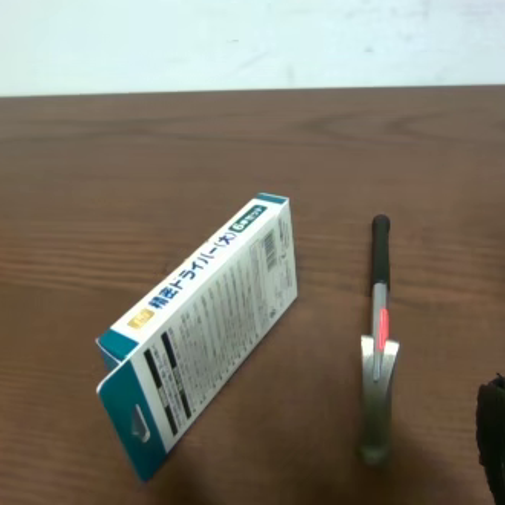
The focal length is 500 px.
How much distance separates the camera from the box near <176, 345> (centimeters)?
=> 23.0 cm
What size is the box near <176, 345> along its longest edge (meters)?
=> 0.144 m
